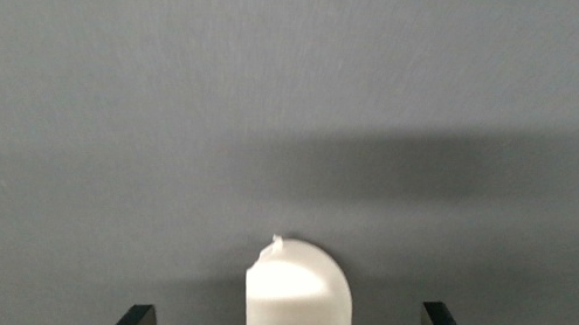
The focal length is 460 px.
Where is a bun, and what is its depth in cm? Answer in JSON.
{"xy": [296, 320], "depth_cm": 18.2}
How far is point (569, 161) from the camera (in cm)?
19.0
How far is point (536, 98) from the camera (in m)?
0.186
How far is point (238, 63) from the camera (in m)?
0.192
